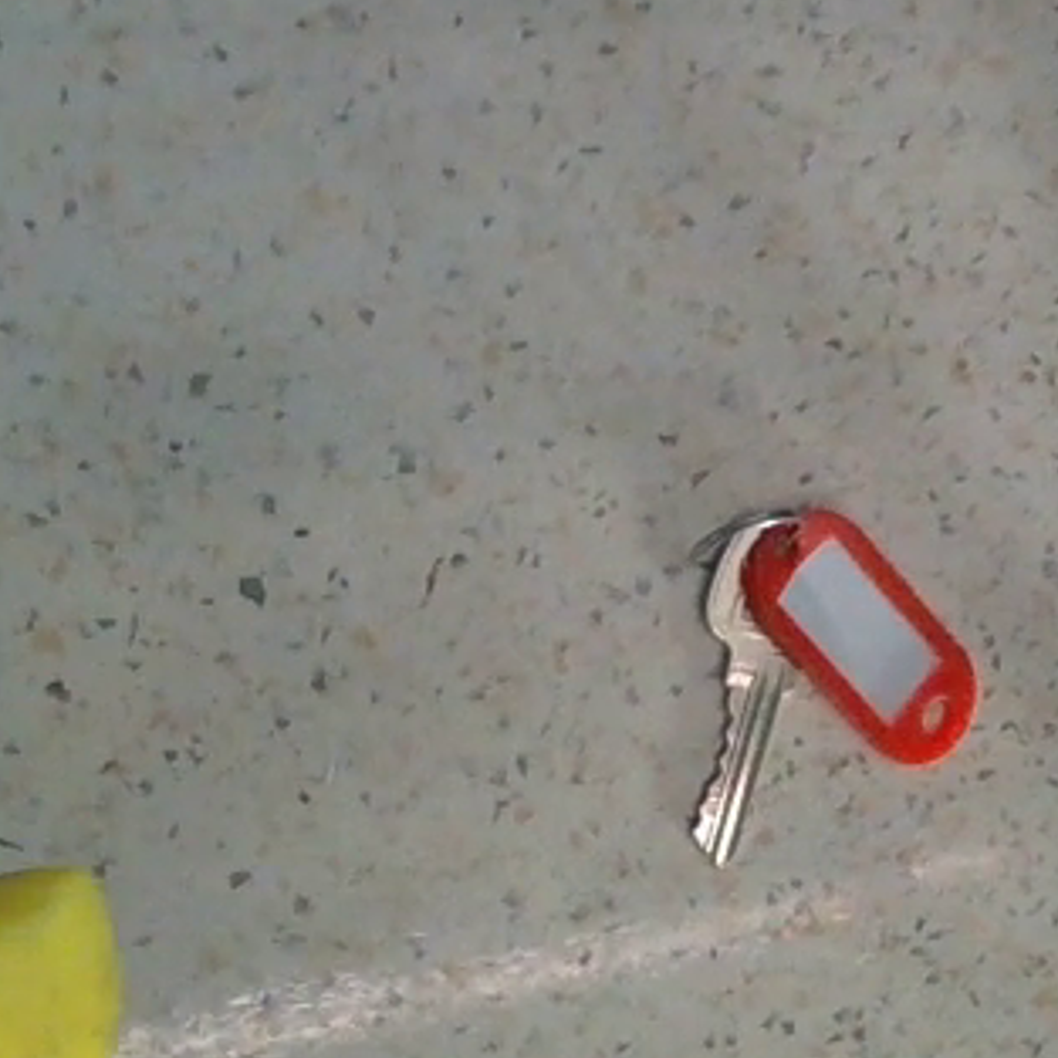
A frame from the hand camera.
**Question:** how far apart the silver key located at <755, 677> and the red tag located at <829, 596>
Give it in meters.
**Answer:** 0.017 metres

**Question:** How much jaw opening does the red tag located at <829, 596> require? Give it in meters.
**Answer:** 0.022 metres

